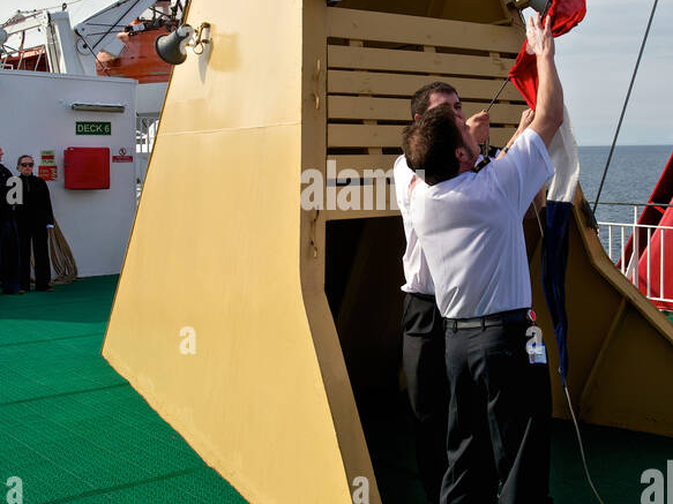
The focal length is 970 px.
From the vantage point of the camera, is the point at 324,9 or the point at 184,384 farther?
the point at 184,384

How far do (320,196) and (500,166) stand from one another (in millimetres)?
1299

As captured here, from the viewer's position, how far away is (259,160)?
5139mm

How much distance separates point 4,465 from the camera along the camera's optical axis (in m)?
5.82

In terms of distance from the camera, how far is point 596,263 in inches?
239

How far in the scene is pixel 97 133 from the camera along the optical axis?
15.3 m

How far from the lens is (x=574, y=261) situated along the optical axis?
6172 mm

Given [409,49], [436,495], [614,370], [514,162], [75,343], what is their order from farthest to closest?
[75,343] → [614,370] → [409,49] → [436,495] → [514,162]

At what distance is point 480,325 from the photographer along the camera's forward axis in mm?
3493

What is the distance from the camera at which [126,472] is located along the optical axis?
5.63 m

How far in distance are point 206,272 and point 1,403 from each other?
8.13 feet

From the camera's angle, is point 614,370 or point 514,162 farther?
point 614,370

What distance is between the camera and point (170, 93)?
6.98m

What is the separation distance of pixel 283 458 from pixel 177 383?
2.04 meters

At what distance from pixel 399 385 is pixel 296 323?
295 cm

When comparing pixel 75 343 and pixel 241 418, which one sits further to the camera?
pixel 75 343

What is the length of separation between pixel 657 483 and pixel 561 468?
555 millimetres

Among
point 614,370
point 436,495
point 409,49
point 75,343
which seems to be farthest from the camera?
point 75,343

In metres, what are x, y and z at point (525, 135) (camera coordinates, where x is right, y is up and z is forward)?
(0.71, 0.43, 3.57)

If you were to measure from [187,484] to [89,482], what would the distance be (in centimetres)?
57

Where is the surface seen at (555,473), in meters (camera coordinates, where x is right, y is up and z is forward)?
(1.26, -1.27, 5.50)

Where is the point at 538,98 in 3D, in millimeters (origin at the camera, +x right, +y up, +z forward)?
(749, 569, 3551)

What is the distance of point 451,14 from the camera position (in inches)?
246
